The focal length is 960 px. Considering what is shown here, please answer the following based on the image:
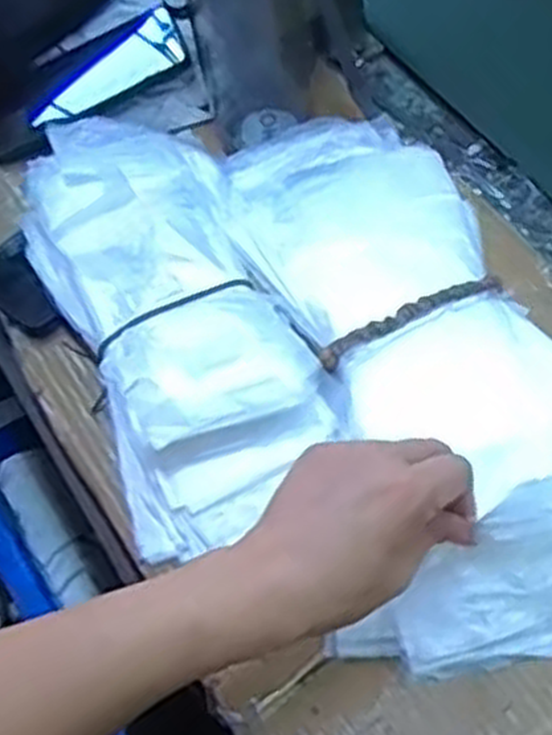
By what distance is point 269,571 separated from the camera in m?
0.432

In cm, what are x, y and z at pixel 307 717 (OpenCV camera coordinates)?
(1.8, 17.8, 50.4)

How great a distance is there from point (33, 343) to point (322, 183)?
0.215 m

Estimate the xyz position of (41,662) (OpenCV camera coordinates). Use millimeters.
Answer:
(-94, 121, 421)

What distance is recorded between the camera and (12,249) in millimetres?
687

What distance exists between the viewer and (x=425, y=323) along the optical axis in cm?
55.0

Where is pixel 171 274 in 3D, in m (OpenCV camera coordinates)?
(-0.063, -0.059, 0.606)

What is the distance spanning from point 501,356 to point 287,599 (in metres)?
0.194

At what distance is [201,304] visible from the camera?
598 mm

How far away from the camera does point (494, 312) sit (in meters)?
0.546

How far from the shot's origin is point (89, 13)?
0.795 metres

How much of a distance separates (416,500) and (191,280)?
244 millimetres

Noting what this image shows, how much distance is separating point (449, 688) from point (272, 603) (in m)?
0.129

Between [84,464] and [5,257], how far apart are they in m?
0.171

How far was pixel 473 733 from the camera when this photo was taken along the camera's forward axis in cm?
48.2

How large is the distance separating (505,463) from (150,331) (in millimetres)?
225

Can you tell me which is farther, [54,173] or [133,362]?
[54,173]

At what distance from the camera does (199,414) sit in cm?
53.9

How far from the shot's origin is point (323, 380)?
1.849 feet
